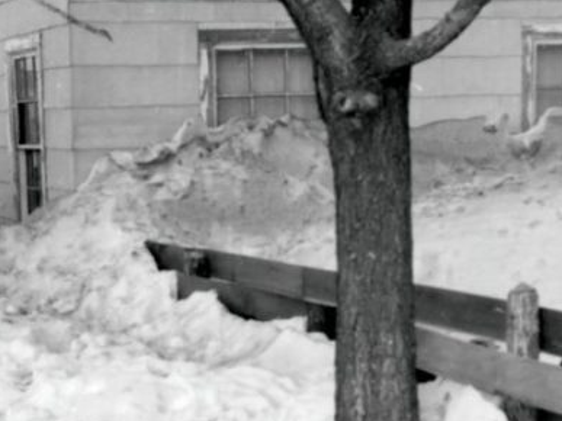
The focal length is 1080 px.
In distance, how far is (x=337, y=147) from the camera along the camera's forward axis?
510 cm

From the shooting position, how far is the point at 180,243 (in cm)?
898

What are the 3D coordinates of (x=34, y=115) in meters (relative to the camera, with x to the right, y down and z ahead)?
(-2.72, -1.06, 11.76)

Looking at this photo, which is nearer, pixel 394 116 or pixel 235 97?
pixel 394 116

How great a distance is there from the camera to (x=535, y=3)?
12.7 m

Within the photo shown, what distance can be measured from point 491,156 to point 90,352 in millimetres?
6248

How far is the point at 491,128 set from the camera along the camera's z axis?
11761 mm

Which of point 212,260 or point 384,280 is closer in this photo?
point 384,280

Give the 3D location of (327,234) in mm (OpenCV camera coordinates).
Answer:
(396, 208, 9457)

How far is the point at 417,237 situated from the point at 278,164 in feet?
6.48

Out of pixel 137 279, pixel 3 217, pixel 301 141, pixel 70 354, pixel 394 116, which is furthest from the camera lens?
pixel 3 217

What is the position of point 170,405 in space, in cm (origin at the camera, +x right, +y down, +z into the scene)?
(-59, 106, 581)

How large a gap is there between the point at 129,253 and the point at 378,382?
3695 millimetres

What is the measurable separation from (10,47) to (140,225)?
401 centimetres

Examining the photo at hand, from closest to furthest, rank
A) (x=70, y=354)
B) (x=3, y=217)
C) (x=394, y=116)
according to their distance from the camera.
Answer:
(x=394, y=116) < (x=70, y=354) < (x=3, y=217)

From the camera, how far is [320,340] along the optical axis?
6527 millimetres

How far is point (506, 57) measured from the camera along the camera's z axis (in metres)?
12.6

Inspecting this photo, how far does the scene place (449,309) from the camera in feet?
19.7

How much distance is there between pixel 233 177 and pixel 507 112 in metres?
3.94

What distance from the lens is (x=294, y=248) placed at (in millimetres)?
9182

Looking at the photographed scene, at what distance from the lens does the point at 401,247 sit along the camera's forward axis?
512 centimetres

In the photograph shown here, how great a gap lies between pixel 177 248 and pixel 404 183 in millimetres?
3252

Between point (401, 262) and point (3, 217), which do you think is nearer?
point (401, 262)
